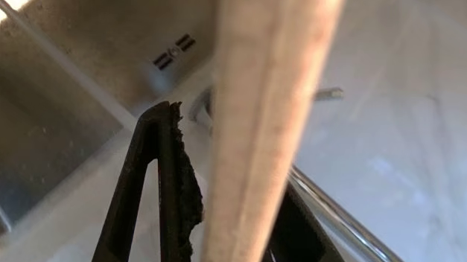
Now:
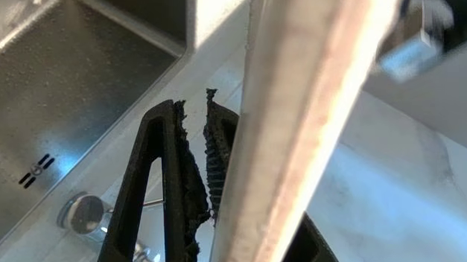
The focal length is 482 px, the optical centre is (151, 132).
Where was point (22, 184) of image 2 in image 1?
[157, 65]
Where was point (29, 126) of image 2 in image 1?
[166, 3]
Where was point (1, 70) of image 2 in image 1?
out of view
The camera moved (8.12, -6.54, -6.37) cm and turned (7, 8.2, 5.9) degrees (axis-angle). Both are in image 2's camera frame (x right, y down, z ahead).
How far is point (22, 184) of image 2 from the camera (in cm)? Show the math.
In image 1: (157, 65)
Lens distortion: small
With the camera's turn undone = (157, 65) rotated by (-7, -8.2, -5.9) degrees = (84, 127)
Disparity in x = 84 - 22 = 62 px
Pixels from centre = 84 - 151 = -67 px
Depth = (focal length · move right - pixels from centre · move ahead) / disparity = (482 · 8.12 - (-67) · (-6.37)) / 62 = (3913.84 - 426.79) / 62 = 3487.05 / 62 = 56.2 cm
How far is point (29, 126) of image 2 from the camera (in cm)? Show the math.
In image 1: (166, 3)
Lens distortion: small
With the camera's turn undone = (166, 3) rotated by (-7, -8.2, -5.9) degrees = (87, 66)
Disparity in y = 66 - 126 = -60 px
Pixels from centre = 66 - 132 = -66 px
Depth = (focal length · move down - pixels from centre · move ahead) / disparity = (482 · (-6.54) - (-66) · (-6.37)) / (-60) = (-3152.28 - 420.42) / (-60) = -3572.7 / (-60) = 59.5 cm
